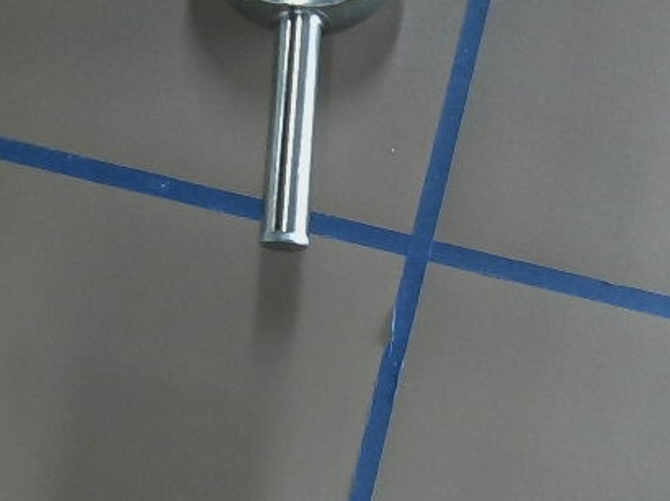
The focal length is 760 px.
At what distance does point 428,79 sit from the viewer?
1.141 feet

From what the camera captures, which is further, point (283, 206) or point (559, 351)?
point (559, 351)

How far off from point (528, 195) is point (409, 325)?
0.08 m

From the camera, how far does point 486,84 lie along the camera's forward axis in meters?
0.35

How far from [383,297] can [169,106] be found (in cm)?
12.9

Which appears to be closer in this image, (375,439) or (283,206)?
(283,206)

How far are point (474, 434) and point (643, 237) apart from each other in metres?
0.12

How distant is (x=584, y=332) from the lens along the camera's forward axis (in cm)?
33.6

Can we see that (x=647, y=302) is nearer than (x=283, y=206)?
No

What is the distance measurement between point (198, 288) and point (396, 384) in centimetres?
9.8

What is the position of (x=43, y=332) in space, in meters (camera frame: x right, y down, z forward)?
(-0.128, 0.036, 0.340)

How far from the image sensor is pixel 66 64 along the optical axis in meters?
0.35

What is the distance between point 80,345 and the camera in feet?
1.11

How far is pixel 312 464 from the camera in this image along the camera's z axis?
332mm

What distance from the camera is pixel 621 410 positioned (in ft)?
1.09

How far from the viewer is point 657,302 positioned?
1.104 feet

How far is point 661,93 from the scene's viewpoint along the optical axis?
1.135ft

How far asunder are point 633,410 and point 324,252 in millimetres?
157

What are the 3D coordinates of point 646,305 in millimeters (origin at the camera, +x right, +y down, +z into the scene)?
(142, 25, 337)

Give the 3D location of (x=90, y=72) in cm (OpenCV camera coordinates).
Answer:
(-10.9, -8.0, 35.0)

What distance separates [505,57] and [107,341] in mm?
221
